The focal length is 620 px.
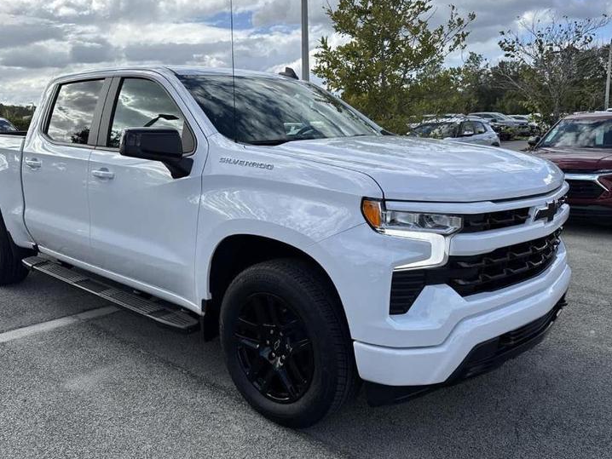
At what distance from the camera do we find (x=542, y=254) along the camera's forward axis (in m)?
3.28

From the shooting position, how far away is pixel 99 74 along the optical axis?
14.3ft

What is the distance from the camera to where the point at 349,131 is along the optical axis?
4170 mm

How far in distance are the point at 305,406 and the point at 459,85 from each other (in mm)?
8529

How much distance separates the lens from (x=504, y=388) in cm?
368

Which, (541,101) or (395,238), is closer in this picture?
(395,238)

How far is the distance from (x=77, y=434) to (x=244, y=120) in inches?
75.8

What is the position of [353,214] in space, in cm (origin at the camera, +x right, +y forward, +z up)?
(20, 270, 7)

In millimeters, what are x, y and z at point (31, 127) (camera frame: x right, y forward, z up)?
(-2263, 4971, 843)

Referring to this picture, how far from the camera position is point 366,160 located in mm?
2987

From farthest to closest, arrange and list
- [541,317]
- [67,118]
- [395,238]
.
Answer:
[67,118], [541,317], [395,238]

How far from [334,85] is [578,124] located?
3.83 meters

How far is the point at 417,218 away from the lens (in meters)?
2.66

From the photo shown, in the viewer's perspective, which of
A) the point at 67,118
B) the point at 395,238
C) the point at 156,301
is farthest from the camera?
the point at 67,118

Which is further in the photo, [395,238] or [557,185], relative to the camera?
[557,185]

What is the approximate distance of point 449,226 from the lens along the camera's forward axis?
8.76ft

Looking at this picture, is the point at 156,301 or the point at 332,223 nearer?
the point at 332,223

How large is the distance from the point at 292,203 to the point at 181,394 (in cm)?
138

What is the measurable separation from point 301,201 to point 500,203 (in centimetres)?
90

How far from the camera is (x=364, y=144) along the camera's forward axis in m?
3.57

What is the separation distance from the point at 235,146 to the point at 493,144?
54.8 feet

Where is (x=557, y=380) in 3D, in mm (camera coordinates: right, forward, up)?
(1505, 3820, -906)

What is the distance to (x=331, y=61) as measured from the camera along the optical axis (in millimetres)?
10156
